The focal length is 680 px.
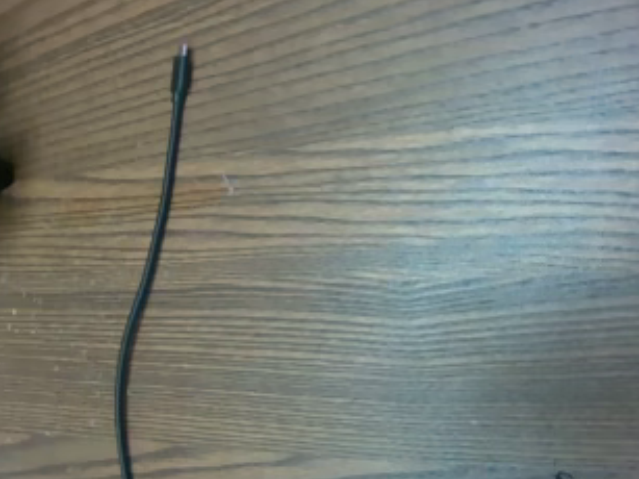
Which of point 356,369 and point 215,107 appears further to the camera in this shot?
point 215,107

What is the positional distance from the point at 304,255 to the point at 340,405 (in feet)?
0.263

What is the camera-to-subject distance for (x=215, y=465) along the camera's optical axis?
371 millimetres

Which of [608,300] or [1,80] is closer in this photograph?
[608,300]

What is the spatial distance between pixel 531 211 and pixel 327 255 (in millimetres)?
100

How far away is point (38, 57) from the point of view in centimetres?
41.7

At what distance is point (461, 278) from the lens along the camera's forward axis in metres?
0.334

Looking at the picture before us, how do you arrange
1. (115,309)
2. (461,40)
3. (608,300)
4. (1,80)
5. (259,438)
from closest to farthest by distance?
(608,300) → (461,40) → (259,438) → (115,309) → (1,80)

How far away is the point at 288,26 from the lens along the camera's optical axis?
366 millimetres

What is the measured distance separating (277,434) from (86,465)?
5.15 inches

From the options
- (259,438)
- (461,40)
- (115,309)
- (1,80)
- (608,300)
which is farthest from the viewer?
(1,80)

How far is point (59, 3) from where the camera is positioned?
0.414m

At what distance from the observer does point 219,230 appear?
0.374m

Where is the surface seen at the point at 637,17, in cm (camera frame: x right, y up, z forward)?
(13.9, 9.7, 31.6)

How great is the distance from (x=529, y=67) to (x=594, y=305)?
0.113 m

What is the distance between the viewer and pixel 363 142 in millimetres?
352

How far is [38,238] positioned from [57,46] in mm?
121

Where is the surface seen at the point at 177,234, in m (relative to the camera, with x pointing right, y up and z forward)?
(-0.082, 0.003, 0.382)

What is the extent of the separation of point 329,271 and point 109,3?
21.3 centimetres

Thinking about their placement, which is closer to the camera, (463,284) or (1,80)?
(463,284)

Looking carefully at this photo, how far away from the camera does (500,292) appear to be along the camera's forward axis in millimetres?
329

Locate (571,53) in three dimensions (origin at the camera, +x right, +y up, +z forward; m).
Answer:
(0.113, 0.084, 0.324)

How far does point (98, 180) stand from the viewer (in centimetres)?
40.0
